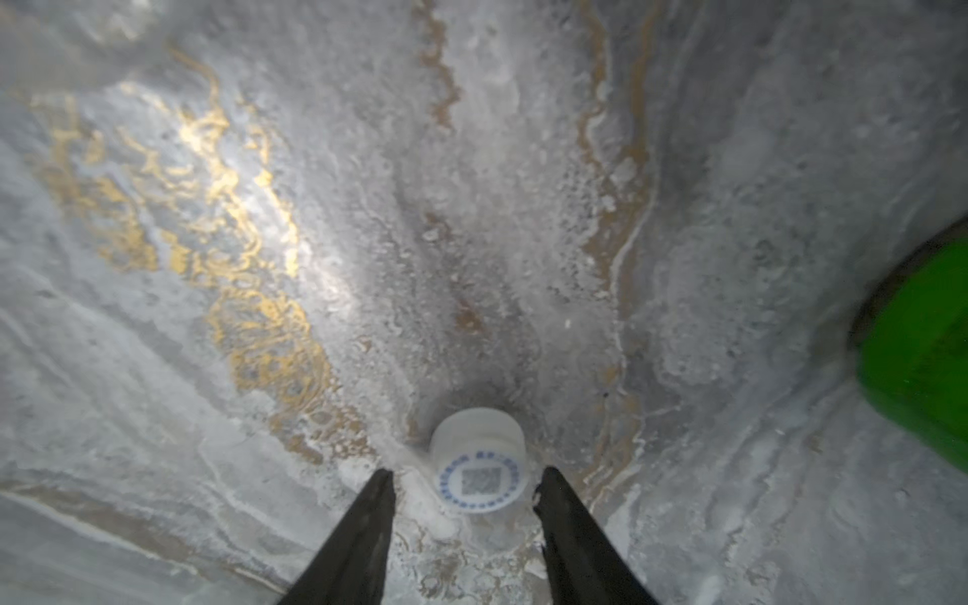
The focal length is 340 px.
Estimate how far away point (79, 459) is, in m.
0.099
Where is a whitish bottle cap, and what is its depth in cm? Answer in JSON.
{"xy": [480, 468], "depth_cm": 9.6}
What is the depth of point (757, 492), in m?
0.135
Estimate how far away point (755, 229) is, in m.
0.086
